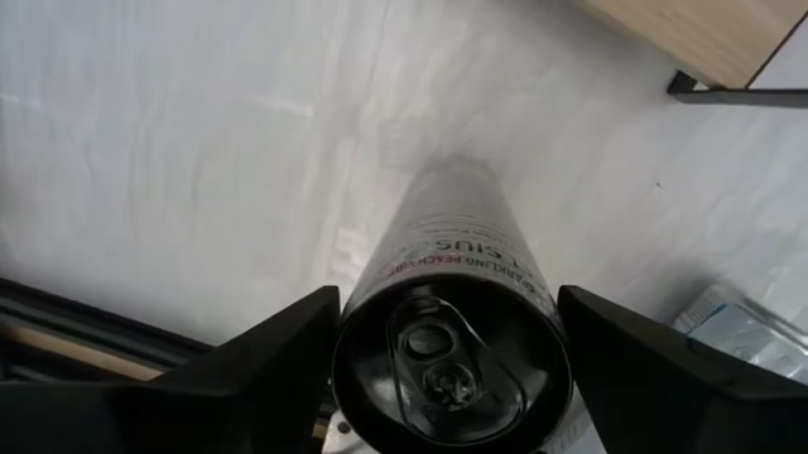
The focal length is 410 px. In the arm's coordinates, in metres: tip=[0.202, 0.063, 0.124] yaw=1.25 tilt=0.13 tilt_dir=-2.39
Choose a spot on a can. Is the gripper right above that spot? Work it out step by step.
Can: at (451, 329)
Where the gripper would land: (445, 302)
Gap right in the picture ≈ 0.002 m
Gap up in the picture ≈ 0.004 m
Picture right, in the arm's axes = (cos(yaw), sin(yaw)) = (cos(1.25), sin(1.25)) = (0.315, 0.949)
Picture up, in the arm's axes = (-sin(yaw), cos(yaw)) = (-0.949, 0.315)
Move = gap right · picture right + gap up · picture up = 0.002 · (0.315, 0.949) + 0.004 · (-0.949, 0.315) = (-0.003, 0.003) m
Goal = tip + move = (0.202, 0.063) + (-0.003, 0.003) = (0.199, 0.066) m
Length of the move = √((-0.003)² + 0.003²) = 0.004 m
Lined up (within 0.02 m)? 0.004 < 0.02, so yes
